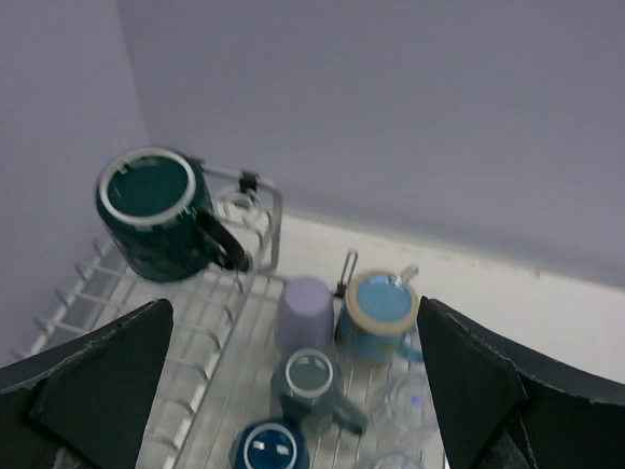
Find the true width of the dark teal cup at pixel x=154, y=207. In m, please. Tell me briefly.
0.077 m or so.
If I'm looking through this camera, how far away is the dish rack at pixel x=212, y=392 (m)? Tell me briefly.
Roughly 0.551 m from the viewpoint.
